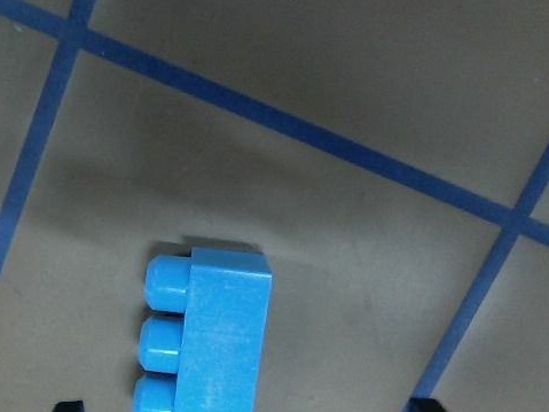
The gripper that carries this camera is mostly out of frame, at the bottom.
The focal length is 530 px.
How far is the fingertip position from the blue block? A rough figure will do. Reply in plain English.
The blue block is 8 centimeters away.
